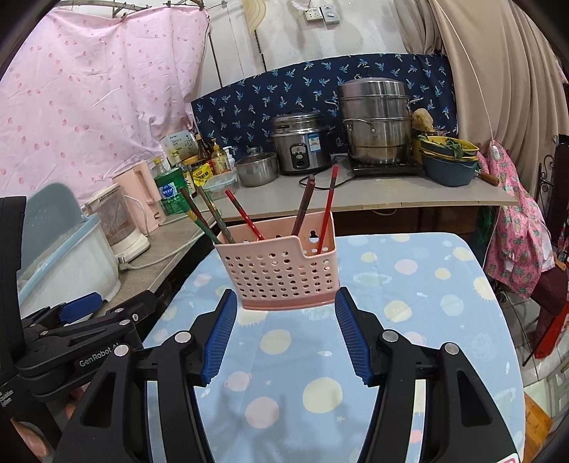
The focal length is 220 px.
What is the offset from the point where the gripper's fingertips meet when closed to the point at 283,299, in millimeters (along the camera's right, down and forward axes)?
(-5, 67, 243)

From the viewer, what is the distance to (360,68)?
0.782 m

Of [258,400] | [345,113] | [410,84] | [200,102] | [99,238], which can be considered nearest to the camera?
[258,400]

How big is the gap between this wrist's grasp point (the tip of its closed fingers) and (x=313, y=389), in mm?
203

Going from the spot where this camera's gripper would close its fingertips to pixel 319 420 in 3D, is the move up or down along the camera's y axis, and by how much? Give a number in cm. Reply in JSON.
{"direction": "down", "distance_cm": 18.8}

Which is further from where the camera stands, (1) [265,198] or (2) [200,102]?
(2) [200,102]

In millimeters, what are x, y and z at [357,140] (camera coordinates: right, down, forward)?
(262, -360, 718)

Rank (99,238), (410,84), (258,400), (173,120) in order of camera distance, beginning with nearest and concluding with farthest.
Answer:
1. (258,400)
2. (99,238)
3. (410,84)
4. (173,120)

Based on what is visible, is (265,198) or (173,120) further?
(173,120)

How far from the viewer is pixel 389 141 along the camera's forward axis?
2.162 ft

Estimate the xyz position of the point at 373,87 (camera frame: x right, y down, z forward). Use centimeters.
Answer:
(29.0, -50.4, 56.3)

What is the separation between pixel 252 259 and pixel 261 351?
0.146 meters

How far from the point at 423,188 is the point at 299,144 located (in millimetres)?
499

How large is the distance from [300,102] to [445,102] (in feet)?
2.404

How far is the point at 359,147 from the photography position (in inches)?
28.91

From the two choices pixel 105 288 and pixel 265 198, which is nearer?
pixel 105 288

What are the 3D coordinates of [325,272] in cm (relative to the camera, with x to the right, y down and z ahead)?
(6.2, 5.2, 33.9)

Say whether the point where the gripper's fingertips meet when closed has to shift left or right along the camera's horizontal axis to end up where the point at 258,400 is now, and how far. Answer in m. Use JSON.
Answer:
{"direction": "left", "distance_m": 0.039}

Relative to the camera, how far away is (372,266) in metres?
0.420

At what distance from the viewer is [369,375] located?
6.1 centimetres

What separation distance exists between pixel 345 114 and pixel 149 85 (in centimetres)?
93.2

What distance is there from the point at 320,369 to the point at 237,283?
0.655 feet

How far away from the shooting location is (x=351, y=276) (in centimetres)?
41.1

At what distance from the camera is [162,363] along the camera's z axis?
0.193 ft

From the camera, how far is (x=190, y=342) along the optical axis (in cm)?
7.1

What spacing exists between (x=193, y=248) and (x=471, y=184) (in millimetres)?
996

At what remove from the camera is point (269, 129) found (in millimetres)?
1092
